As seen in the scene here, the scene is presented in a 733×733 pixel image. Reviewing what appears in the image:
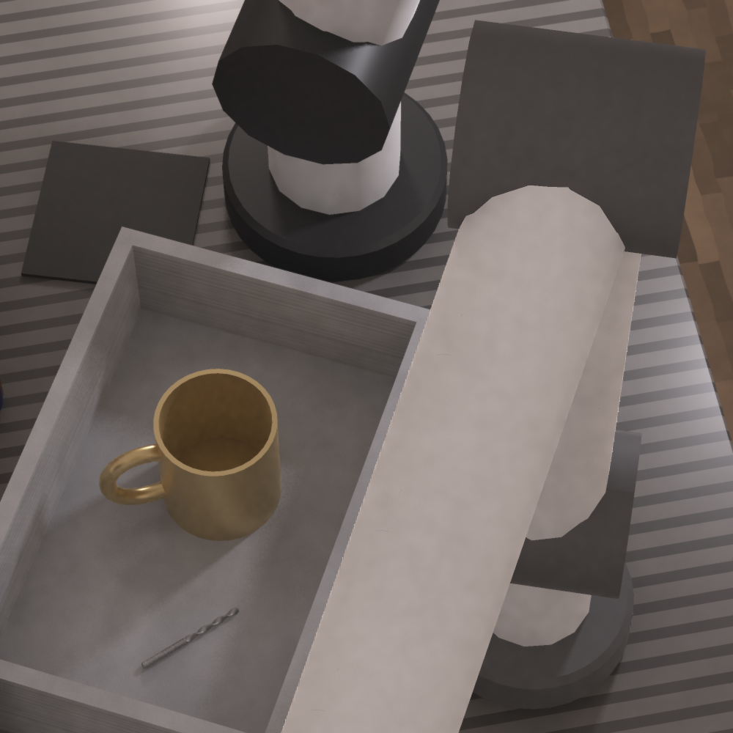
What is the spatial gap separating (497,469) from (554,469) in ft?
0.869

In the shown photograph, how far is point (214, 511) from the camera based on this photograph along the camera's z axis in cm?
163.2

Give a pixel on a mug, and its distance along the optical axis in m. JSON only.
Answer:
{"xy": [209, 440], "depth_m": 1.695}

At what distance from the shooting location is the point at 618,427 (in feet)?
5.598

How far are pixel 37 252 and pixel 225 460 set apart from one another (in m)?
0.196

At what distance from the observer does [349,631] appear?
113.5 centimetres

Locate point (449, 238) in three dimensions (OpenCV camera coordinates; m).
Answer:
(0.053, -0.081, 1.778)

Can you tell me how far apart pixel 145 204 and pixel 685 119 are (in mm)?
700

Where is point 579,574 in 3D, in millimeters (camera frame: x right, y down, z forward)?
(113, 110, 1487)

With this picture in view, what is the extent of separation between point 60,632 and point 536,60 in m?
0.606

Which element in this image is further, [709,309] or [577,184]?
[709,309]

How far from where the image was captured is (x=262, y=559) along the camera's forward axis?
165.7cm

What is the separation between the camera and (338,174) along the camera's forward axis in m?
1.710

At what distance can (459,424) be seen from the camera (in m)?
1.140

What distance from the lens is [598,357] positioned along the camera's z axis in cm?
130.4

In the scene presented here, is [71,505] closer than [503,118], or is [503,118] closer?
[503,118]

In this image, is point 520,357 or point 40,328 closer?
point 520,357

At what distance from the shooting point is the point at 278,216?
1.745 metres
